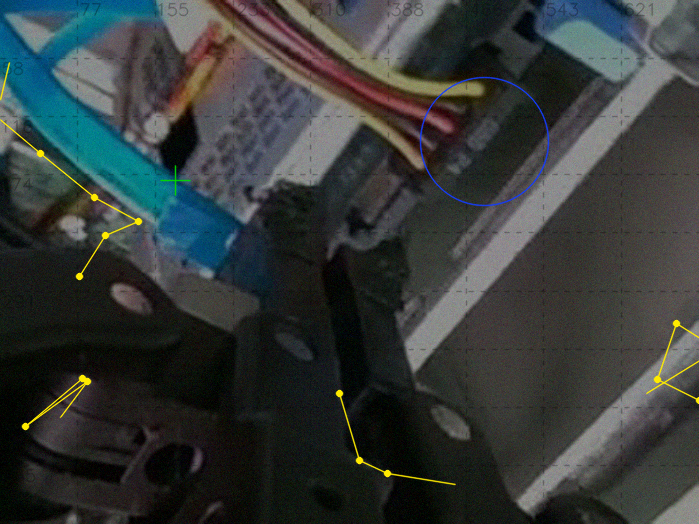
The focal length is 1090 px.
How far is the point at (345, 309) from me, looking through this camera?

Roughly 0.146 meters.

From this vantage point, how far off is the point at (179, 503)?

Roughly 0.109 meters.

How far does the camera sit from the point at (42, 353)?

Roughly 0.096 meters.

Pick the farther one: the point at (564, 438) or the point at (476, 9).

The point at (564, 438).

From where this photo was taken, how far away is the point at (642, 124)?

Roughly 0.276 meters.

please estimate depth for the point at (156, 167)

Roughly 0.171 meters.

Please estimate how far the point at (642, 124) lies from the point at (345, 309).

Roughly 0.153 meters.

